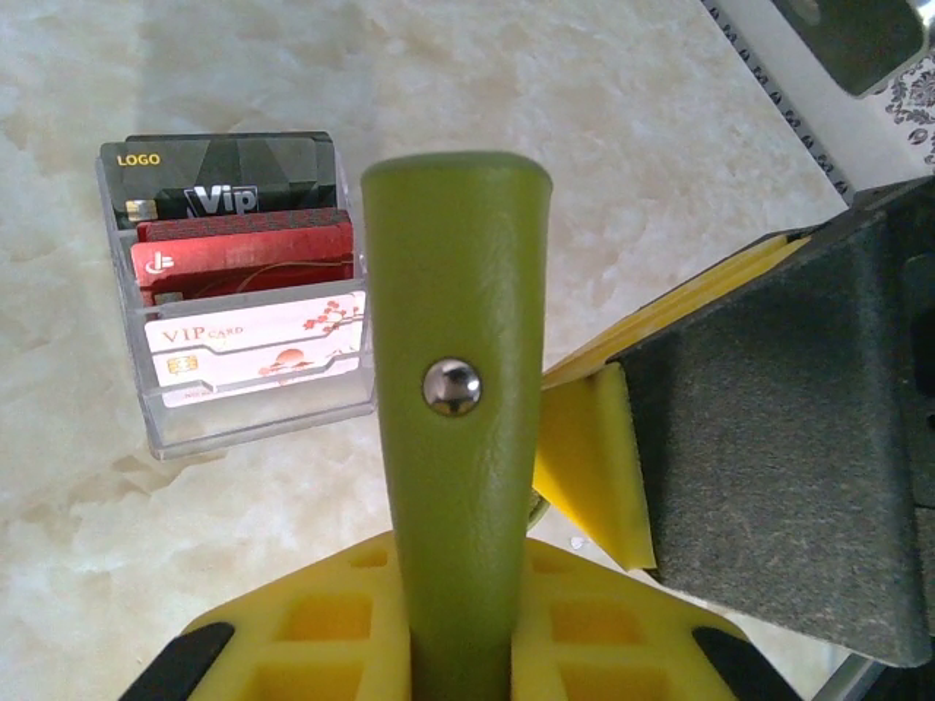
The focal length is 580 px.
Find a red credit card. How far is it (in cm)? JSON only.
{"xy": [199, 227], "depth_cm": 23.7}
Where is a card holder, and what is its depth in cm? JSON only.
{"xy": [244, 365], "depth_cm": 26.1}
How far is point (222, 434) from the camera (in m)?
0.27
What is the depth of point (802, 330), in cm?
7.3
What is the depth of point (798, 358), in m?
0.07
